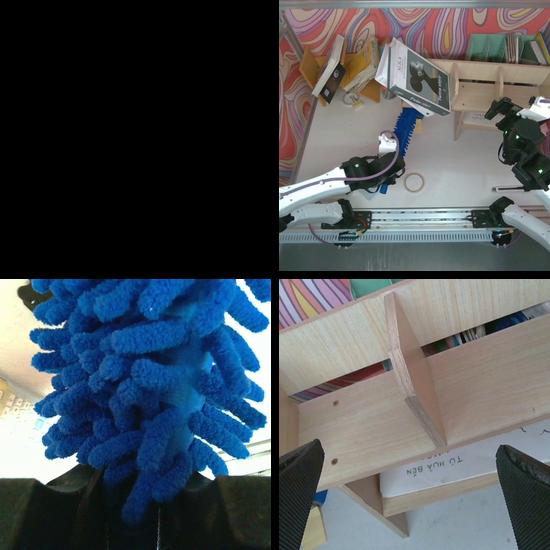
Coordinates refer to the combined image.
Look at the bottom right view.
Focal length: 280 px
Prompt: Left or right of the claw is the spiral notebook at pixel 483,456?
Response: right

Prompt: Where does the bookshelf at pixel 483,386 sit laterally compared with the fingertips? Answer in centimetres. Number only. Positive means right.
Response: 8.3

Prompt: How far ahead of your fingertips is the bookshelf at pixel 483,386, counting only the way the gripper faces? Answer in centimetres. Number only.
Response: 15.4

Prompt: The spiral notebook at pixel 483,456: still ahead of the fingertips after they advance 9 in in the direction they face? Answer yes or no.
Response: No

